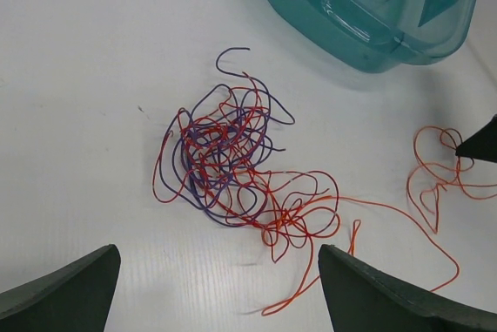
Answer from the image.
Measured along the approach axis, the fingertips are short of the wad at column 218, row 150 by 17.3 cm.
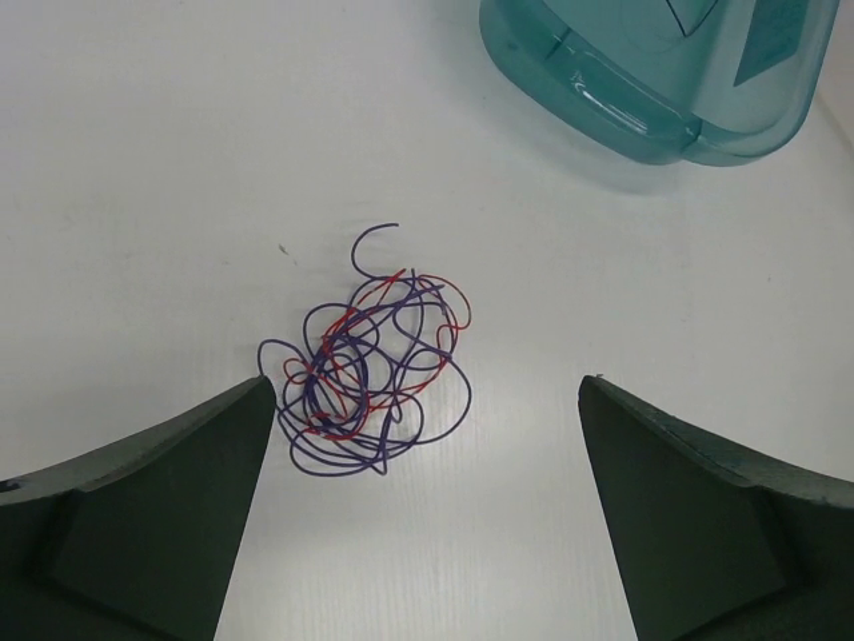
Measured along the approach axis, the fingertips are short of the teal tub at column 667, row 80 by 34.6 cm.
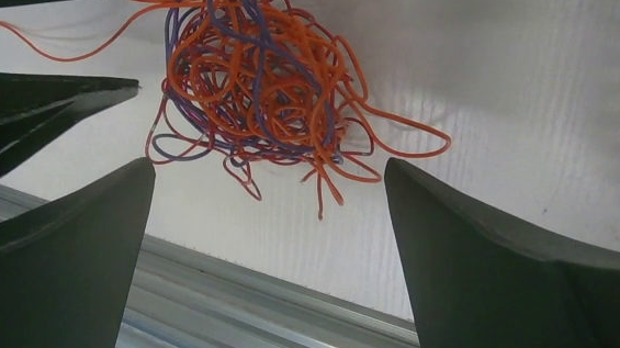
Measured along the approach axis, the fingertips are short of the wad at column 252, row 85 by 3.8 cm.
